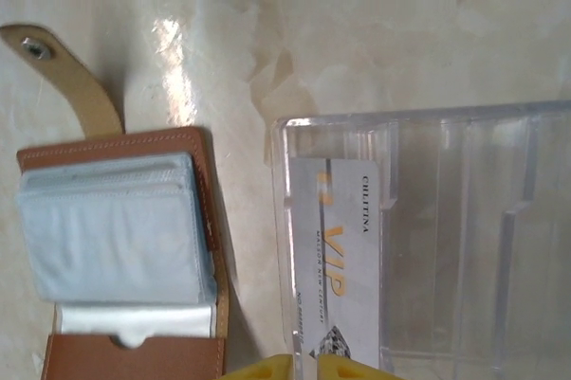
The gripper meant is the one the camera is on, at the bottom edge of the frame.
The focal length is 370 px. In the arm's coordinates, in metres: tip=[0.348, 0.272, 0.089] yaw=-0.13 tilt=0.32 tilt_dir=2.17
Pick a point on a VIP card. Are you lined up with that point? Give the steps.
VIP card: at (346, 265)
Spot straight below the gripper: (332, 300)
Offset right in the image ≈ 0.006 m
Offset up in the image ≈ 0.015 m
Image right, in the arm's axes = (cos(yaw), sin(yaw)) = (cos(-0.13), sin(-0.13)) = (0.992, -0.130)
Image up, in the arm's axes = (-sin(yaw), cos(yaw)) = (0.130, 0.992)
Move = offset right × image right + offset up × image up = 0.006 × (0.992, -0.130) + 0.015 × (0.130, 0.992) = (0.008, 0.014) m
New position = tip + move = (0.348, 0.272) + (0.008, 0.014) = (0.356, 0.286) m
Distance to move = √(0.008² + 0.014²) = 0.016 m
Lined up (within 0.02 m)? 0.016 < 0.02, so yes
